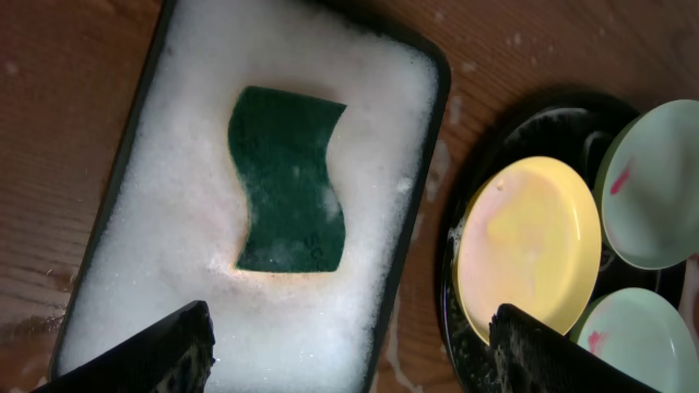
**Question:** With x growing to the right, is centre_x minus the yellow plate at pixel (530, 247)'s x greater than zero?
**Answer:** No.

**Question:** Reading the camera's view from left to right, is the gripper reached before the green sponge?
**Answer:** No.

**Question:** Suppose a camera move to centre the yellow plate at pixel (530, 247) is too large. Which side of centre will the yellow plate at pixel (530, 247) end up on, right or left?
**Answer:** Left.

